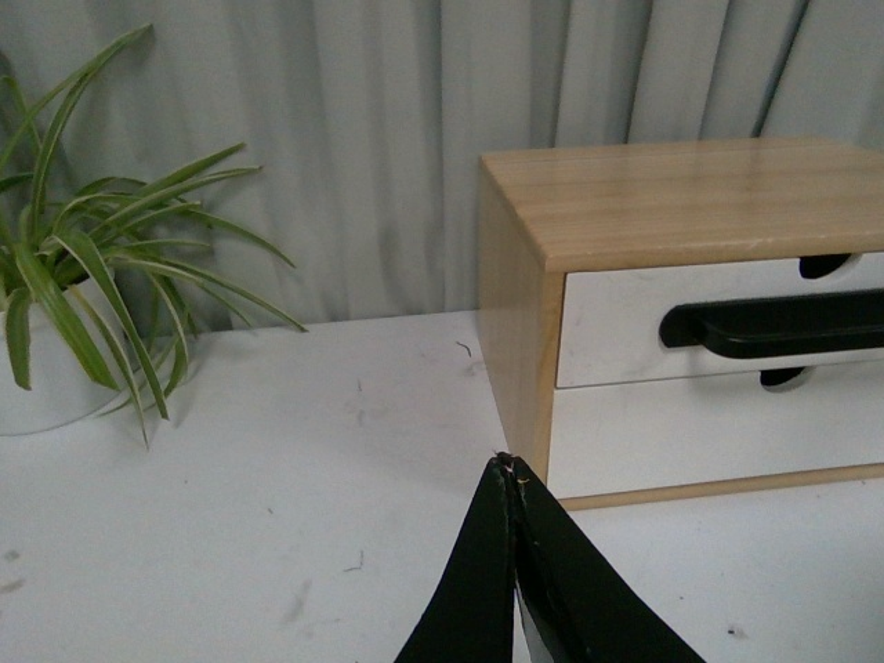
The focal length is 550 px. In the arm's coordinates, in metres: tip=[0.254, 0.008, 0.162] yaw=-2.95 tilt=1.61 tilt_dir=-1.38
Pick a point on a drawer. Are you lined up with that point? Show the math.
Drawer: at (622, 323)
Spot straight below the gripper: below the image
Error right in the image ≈ 0.102 m
Error up in the image ≈ 0.214 m
Image right, in the arm's axes = (cos(yaw), sin(yaw)) = (cos(-2.95), sin(-2.95)) = (-0.982, -0.190)
Image up, in the arm's axes = (-sin(yaw), cos(yaw)) = (0.190, -0.982)
Move = error right × image right + error up × image up = 0.102 × (-0.982, -0.190) + 0.214 × (0.190, -0.982) = (-0.060, -0.230) m
Goal = tip + move = (0.254, 0.008) + (-0.060, -0.230) = (0.194, -0.222) m
Distance to move = √((-0.060)² + (-0.230)²) = 0.238 m
Lined up (within 0.02 m)? 0.238 ≥ 0.02, so no
